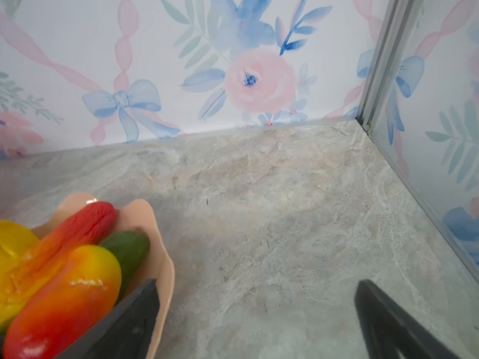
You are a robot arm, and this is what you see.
the mango at (64, 295) alignment move from the gripper's centerline ... 132 mm left, then 45 mm down.
sideways move to the fruits at (22, 269) ... 196 mm left.
end effector to the fruits at (22, 269) axial ... 56 mm.
lateral correction for the peach dish at (165, 265) ... 92 mm left.
the peach dish at (165, 265) ahead of fingertips along the gripper's pointing direction ... 78 mm.
the mango at (64, 295) distance along gripper axis ... 28 mm.
